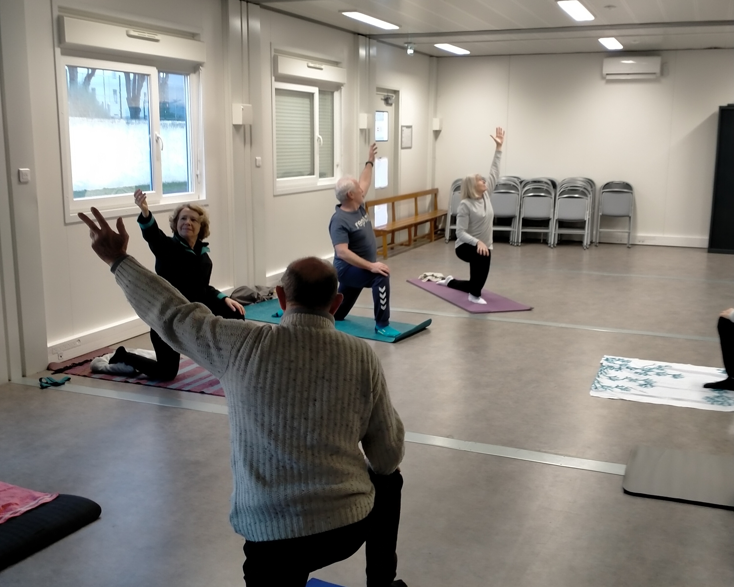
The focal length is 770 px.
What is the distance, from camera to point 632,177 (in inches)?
441

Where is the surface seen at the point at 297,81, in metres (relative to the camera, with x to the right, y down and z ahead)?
(-0.75, -2.29, 8.32)

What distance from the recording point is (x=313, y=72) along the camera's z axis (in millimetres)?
8375

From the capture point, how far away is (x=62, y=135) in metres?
5.18

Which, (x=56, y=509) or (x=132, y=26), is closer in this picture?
(x=56, y=509)

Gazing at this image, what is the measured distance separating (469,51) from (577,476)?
28.8 feet

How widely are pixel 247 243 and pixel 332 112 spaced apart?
253 cm

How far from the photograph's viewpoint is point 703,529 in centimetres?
307

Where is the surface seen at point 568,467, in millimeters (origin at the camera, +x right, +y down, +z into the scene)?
(961, 828, 3674)

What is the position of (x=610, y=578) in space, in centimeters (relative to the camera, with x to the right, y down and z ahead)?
(86, 100, 272)

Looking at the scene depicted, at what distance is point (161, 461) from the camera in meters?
3.70

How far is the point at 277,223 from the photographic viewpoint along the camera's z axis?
26.6 ft

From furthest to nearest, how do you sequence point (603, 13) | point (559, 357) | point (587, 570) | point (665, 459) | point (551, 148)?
point (551, 148), point (603, 13), point (559, 357), point (665, 459), point (587, 570)

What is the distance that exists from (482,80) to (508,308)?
5950mm

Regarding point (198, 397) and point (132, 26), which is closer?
point (198, 397)

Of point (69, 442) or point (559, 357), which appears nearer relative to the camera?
point (69, 442)

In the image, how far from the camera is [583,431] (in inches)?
163

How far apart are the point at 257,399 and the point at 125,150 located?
461 cm

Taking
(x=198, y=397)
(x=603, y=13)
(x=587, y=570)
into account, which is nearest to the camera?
(x=587, y=570)

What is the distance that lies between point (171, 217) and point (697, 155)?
8651 mm

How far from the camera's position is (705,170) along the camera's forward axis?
10.8m

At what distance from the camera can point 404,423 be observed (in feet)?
14.0

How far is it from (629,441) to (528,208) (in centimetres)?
749
